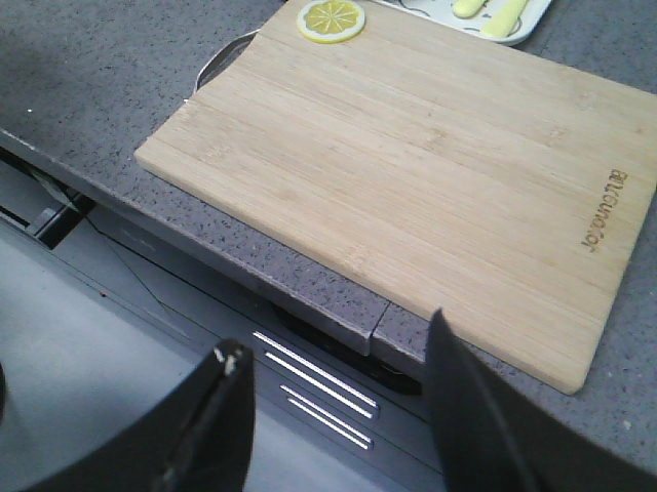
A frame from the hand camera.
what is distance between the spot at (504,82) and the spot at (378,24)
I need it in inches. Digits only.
4.7

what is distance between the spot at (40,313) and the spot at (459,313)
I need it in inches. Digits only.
48.3

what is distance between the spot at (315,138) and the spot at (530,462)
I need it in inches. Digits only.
12.7

